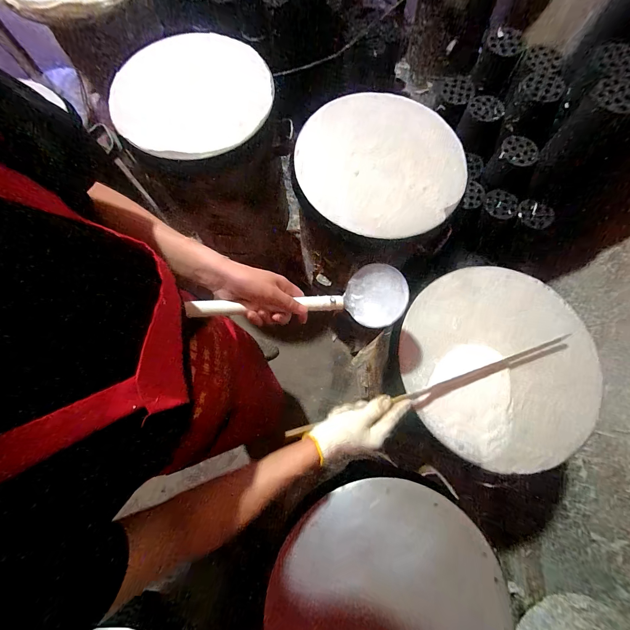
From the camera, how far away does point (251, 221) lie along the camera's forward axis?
1.022m

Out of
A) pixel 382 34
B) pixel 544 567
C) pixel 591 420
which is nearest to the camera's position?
pixel 591 420

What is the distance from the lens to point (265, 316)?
391mm

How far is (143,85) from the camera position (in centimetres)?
73.5

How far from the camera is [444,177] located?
24.83 inches

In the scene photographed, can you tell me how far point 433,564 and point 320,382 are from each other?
0.888m

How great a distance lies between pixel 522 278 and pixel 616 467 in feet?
2.370

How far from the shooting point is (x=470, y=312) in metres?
0.568

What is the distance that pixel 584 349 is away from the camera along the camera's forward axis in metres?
0.552

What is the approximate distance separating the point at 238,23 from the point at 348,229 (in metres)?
1.155

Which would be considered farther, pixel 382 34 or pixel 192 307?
pixel 382 34

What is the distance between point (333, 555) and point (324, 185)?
66.6 cm

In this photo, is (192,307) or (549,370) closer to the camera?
(192,307)

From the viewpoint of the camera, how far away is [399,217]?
604mm

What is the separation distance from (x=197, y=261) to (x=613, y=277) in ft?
3.906

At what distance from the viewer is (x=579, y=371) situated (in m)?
0.542

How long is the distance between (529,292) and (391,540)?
20.34 inches

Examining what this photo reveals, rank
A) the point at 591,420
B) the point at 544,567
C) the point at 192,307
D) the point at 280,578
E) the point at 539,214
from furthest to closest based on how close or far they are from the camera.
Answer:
the point at 544,567, the point at 539,214, the point at 591,420, the point at 280,578, the point at 192,307

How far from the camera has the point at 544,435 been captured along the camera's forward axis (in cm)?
50.2

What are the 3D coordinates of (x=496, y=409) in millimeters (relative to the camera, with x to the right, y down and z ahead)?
(322, 168, 514)

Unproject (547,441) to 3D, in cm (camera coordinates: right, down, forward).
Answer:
(40.1, 21.7, 50.0)

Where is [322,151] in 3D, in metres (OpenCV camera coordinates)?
(0.016, -0.359, 0.637)

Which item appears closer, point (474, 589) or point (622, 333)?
point (474, 589)
